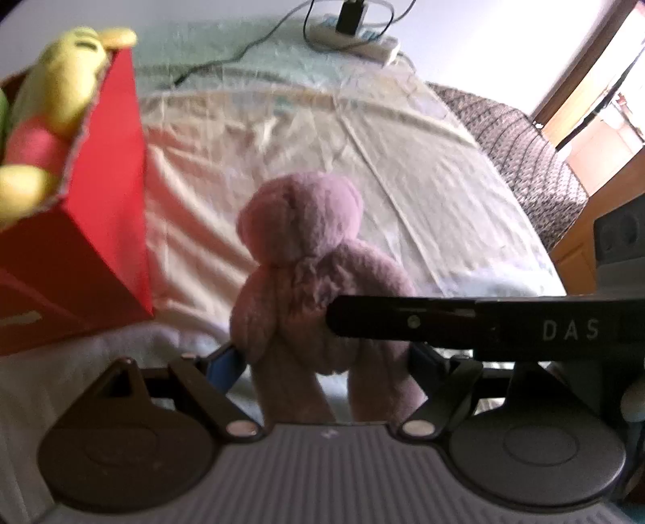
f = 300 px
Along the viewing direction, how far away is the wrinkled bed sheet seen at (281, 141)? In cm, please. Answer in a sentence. The z-distance from the camera to the wrinkled bed sheet seen at (281, 141) is 29.1 cm.
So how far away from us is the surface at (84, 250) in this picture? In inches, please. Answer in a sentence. Seen from the camera, the surface at (84, 250) lies at a depth of 3.8 in.
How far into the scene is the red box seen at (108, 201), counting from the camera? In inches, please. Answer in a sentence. Relative to the camera, the red box seen at (108, 201) sits at a depth of 4.9 in.
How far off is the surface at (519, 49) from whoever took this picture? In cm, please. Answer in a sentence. The surface at (519, 49) has a depth from the camera of 65.2 cm.
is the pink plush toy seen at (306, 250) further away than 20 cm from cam No.
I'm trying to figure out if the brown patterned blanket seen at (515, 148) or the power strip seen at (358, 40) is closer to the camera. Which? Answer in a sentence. The nearer to the camera, of the brown patterned blanket seen at (515, 148) and the power strip seen at (358, 40), is the power strip.
